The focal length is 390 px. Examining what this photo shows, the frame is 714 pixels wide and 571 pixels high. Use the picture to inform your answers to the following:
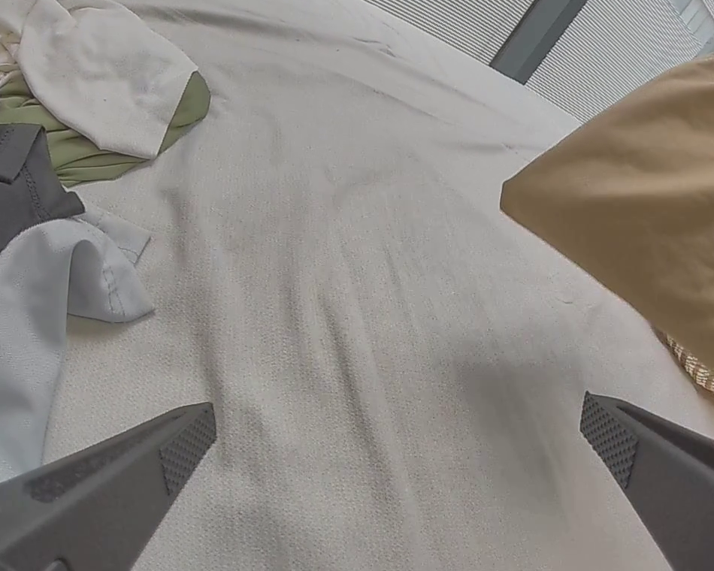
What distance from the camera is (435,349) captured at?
0.268 m

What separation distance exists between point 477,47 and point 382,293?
1.307 m

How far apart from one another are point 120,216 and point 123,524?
7.71 inches

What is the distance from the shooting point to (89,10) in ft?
0.758

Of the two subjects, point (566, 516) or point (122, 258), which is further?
point (566, 516)

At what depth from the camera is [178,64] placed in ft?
0.908

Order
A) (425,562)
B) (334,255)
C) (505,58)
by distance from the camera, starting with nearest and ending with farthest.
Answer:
1. (425,562)
2. (334,255)
3. (505,58)

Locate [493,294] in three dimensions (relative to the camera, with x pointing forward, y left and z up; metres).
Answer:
(0.332, -0.120, -0.010)

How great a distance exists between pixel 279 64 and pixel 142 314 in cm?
33.9

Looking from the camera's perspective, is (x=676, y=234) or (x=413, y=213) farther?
(x=413, y=213)

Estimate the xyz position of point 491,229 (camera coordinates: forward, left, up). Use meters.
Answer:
(0.394, -0.144, 0.057)

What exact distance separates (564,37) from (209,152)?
54.72 inches

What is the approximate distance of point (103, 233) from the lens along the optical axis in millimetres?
178

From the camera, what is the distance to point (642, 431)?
68mm

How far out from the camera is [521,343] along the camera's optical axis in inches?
12.17

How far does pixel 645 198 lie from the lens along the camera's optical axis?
0.534ft

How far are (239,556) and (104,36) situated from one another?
0.344 metres

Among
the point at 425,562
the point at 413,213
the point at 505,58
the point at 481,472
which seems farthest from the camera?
the point at 505,58

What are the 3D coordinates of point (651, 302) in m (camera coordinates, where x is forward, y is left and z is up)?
(0.174, -0.155, -0.015)

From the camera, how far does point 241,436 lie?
0.593 feet

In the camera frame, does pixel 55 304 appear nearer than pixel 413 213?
Yes

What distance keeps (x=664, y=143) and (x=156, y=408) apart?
0.294 metres

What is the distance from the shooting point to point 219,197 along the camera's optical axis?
0.834 feet
